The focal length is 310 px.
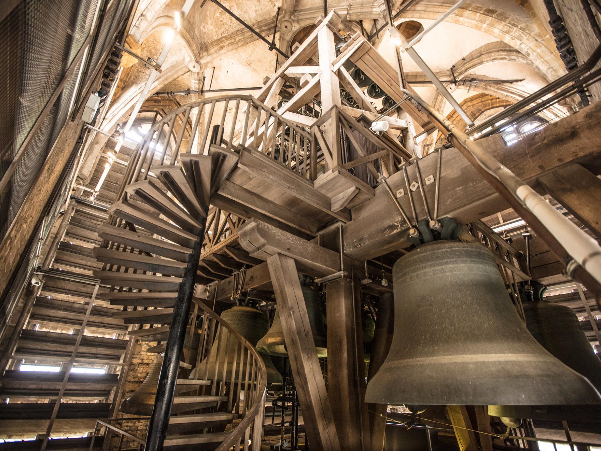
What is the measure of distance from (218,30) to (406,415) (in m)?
11.5

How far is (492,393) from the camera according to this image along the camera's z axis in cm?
149

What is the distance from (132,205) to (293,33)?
338 inches

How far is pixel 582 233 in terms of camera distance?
49 cm

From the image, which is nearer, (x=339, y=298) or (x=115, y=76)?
(x=339, y=298)

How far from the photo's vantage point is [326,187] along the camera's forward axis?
330 centimetres

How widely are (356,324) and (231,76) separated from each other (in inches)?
413

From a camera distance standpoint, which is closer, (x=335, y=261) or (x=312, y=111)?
(x=335, y=261)

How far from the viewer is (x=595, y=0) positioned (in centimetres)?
190

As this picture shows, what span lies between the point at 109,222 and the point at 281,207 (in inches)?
95.2

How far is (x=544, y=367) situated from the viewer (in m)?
1.56

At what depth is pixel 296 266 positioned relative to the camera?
3.33m

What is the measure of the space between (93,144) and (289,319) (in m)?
7.34

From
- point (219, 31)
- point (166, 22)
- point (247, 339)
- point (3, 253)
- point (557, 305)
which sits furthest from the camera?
point (219, 31)

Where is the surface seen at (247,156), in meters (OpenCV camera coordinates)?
(-0.50, -0.66, 2.92)

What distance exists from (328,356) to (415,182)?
191 cm

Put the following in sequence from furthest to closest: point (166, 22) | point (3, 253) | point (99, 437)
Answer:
point (166, 22), point (99, 437), point (3, 253)

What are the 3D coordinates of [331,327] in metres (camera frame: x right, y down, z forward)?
(0.33, 1.07, 3.22)

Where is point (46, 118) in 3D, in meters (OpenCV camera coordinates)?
(-1.21, -0.51, 1.49)

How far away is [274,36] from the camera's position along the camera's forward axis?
30.3 feet

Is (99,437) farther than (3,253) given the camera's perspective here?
Yes

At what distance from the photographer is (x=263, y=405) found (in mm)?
3657

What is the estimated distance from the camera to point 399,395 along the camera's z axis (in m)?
1.75
